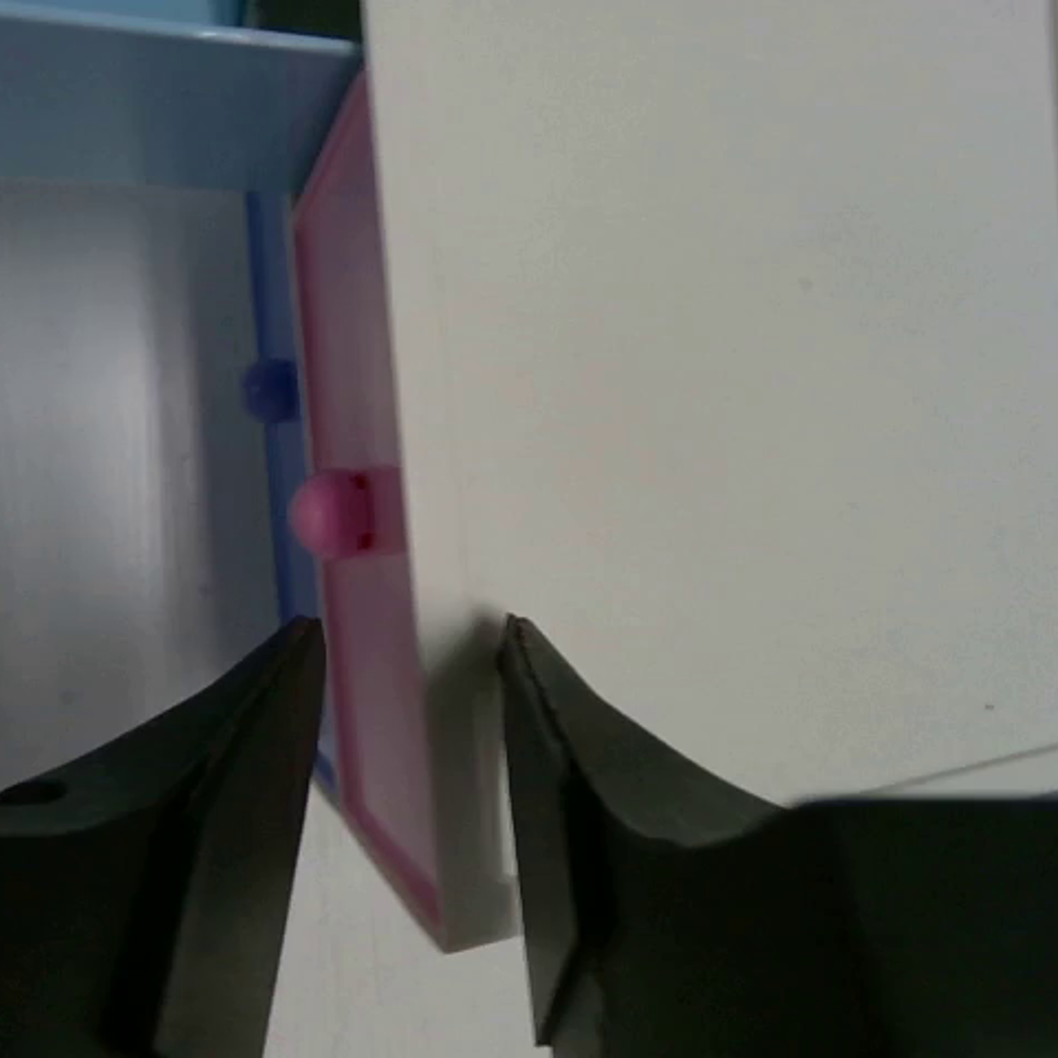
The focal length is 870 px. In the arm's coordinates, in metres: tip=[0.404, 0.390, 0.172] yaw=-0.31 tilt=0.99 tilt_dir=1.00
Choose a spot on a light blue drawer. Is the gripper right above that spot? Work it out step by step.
Light blue drawer: pixel (51, 89)
Going straight down, the gripper lands at: (409, 638)
Gap right in the picture ≈ -0.061 m
Gap up in the picture ≈ 0.096 m
Picture right, in the arm's axes = (cos(yaw), sin(yaw)) = (cos(-0.31), sin(-0.31)) = (0.952, -0.305)
Picture up, in the arm's axes = (-sin(yaw), cos(yaw)) = (0.305, 0.952)
Move = gap right * picture right + gap up * picture up = -0.061 * (0.952, -0.305) + 0.096 * (0.305, 0.952) = (-0.029, 0.110) m
New position = tip + move = (0.404, 0.390) + (-0.029, 0.110) = (0.375, 0.500) m
Distance to move = sqrt((-0.029)^2 + 0.110^2) = 0.114 m
Lined up (within 0.02 m)? 0.114 >= 0.02, so no
